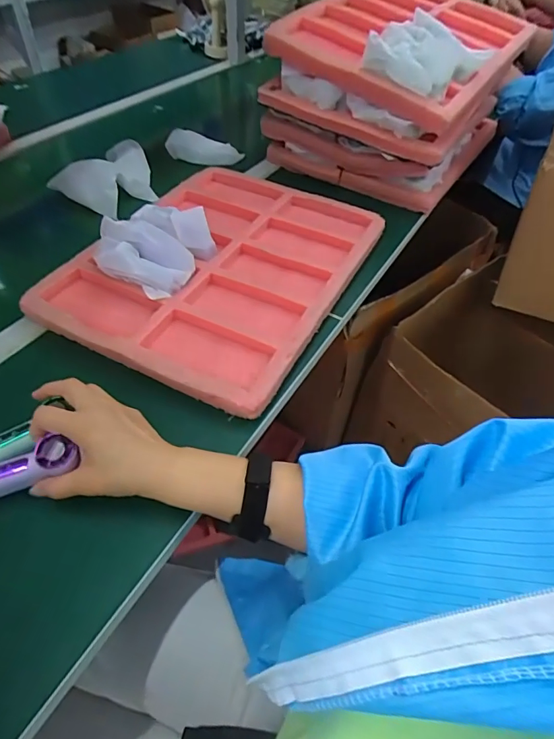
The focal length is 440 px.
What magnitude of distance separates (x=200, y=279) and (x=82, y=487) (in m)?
0.298

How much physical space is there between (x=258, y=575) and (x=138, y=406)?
0.230 m

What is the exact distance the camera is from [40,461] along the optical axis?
38.1 cm

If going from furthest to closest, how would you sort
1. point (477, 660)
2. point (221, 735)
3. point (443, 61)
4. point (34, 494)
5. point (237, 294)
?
point (443, 61) → point (237, 294) → point (34, 494) → point (221, 735) → point (477, 660)

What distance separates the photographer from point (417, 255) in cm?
126.8

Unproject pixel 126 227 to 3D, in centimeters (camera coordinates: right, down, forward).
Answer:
(-18.6, -17.5, 54.7)

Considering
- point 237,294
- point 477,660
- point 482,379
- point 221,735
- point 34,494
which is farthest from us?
point 482,379

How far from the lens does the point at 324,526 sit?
0.347 m

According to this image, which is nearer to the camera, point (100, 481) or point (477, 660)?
point (477, 660)

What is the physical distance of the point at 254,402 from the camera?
0.455 m

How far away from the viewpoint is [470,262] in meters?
1.071

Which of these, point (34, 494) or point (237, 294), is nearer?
point (34, 494)

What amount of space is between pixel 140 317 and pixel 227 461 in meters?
0.249

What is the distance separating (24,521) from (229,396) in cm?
21.1

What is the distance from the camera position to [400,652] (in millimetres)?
179

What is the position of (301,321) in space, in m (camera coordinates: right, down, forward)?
(0.030, -0.059, 0.535)

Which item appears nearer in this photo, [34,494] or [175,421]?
[34,494]

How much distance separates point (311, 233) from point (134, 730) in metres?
0.647

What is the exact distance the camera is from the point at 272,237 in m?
0.659

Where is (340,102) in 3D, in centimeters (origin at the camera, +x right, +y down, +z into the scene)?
(10.1, -42.2, 70.0)

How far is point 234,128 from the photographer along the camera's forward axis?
1292 millimetres

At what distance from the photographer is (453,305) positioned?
1185mm

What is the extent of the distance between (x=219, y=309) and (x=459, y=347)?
2.859 feet
